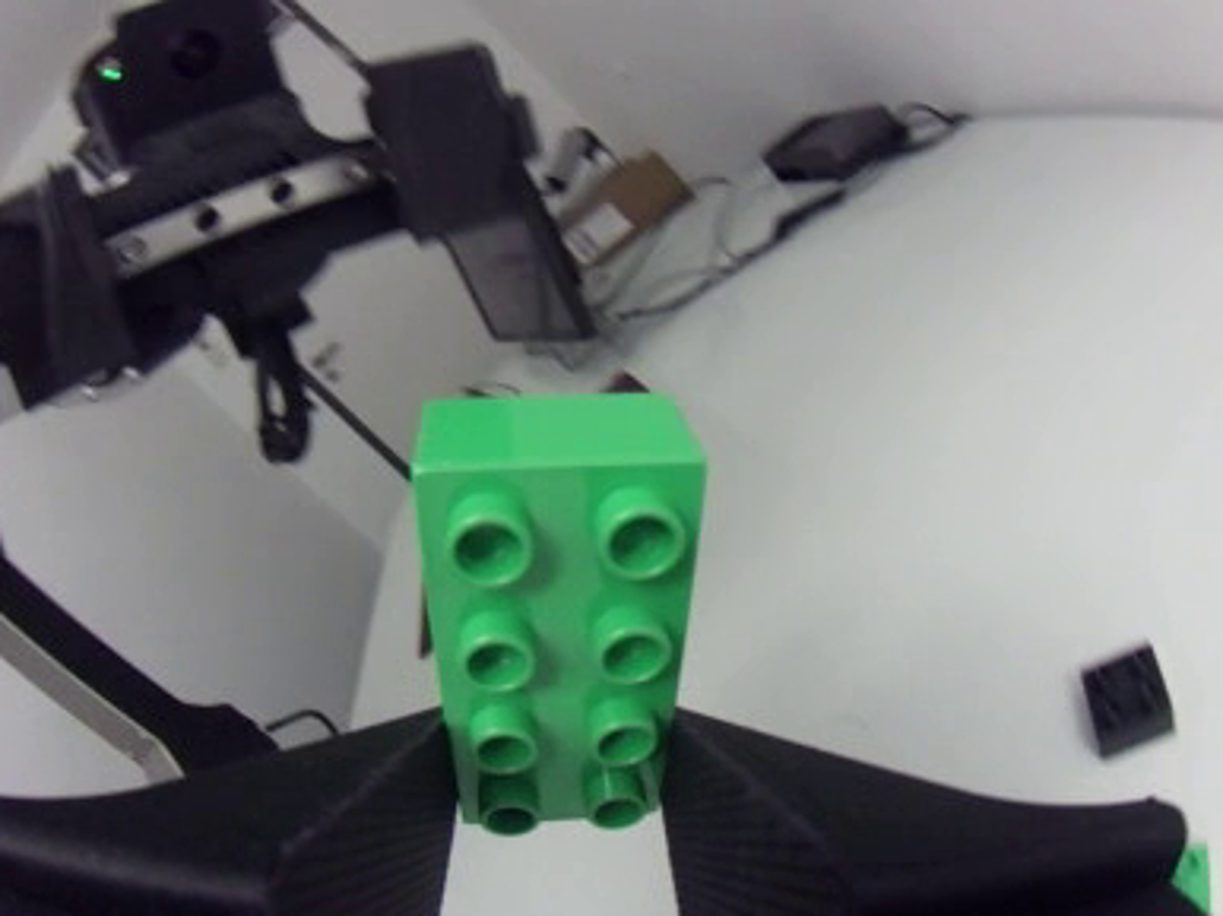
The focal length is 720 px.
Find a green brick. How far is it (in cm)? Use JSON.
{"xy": [559, 477], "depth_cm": 7.4}
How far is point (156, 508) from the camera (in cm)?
192.8
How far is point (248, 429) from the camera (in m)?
2.73
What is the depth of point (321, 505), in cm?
285.7
